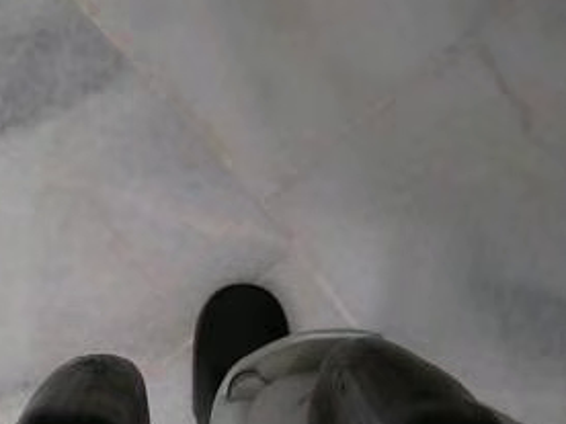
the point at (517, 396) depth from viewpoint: 25.3 in
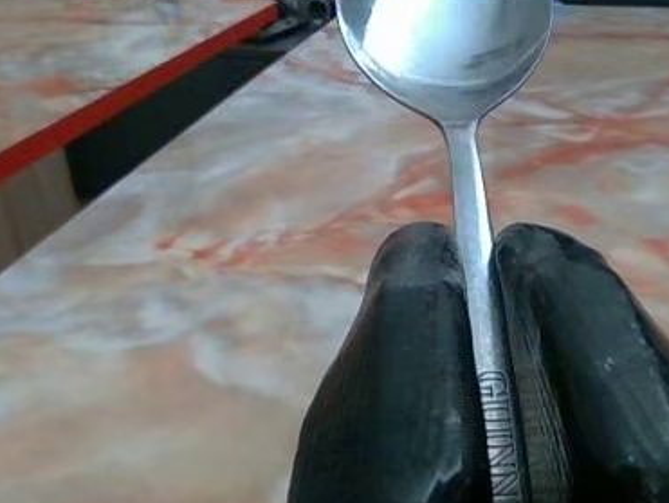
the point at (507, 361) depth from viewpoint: 3.1 in
